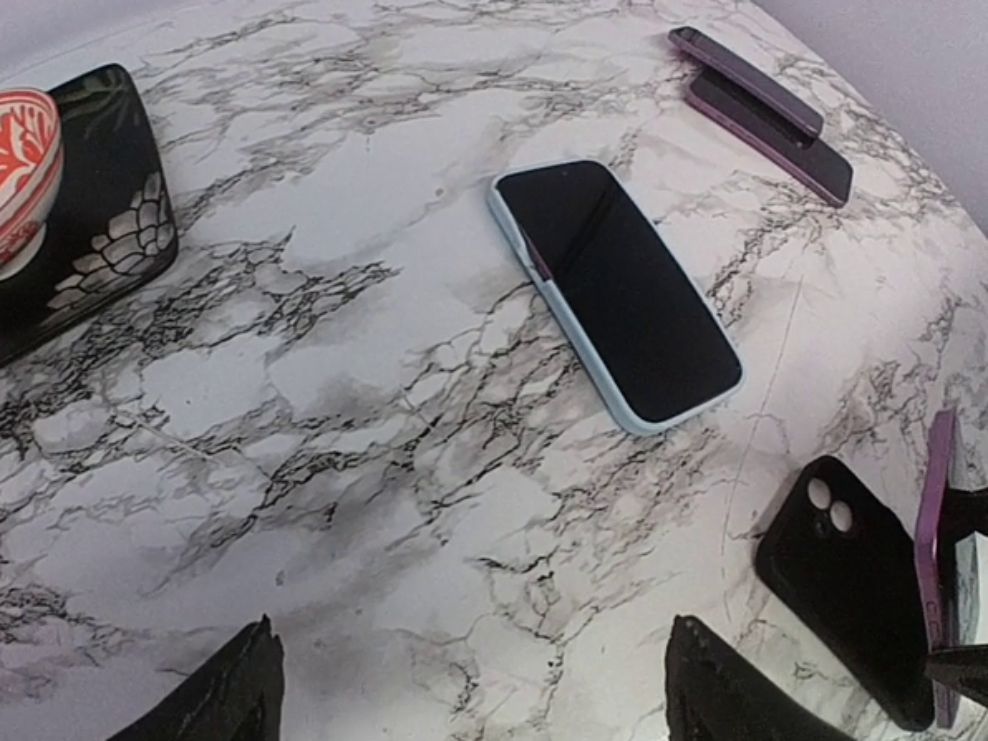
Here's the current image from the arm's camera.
Query: Would you say the black phone case at (842,582) or the black plate at (111,204) is farther from the gripper's fingertips?
Result: the black plate
Query: In this wrist-camera shot, is the light-blue cased phone at (622,292) to the right or the left of the black plate at (111,204)?
Result: right
Query: To get the black phone case at (842,582) onto the light-blue cased phone at (622,292), is the required image direction down or up?
Result: up
Query: Is 40 cm forward too far, in the sense that the gripper's fingertips would go past the light-blue cased phone at (622,292)?
Result: yes
